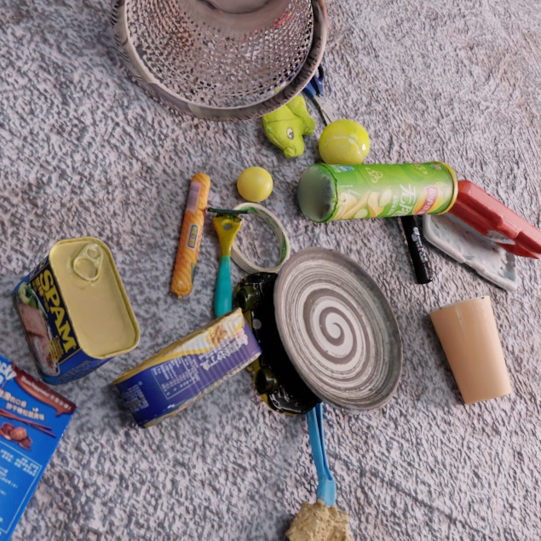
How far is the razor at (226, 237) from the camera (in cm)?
80.5
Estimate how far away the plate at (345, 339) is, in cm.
80.0
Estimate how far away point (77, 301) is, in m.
0.616
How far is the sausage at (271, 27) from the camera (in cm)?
104.9
